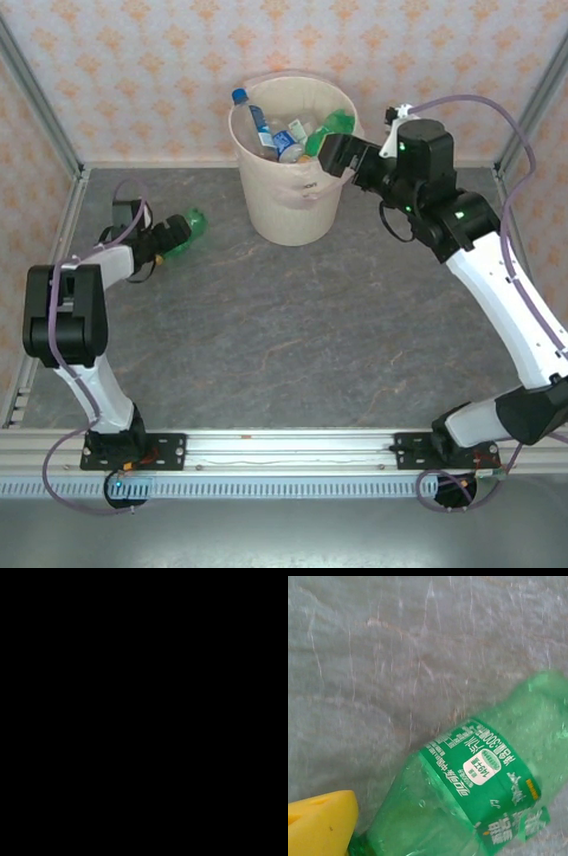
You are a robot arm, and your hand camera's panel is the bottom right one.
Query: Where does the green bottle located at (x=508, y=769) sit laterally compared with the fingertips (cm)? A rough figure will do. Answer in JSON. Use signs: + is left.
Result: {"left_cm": -2}
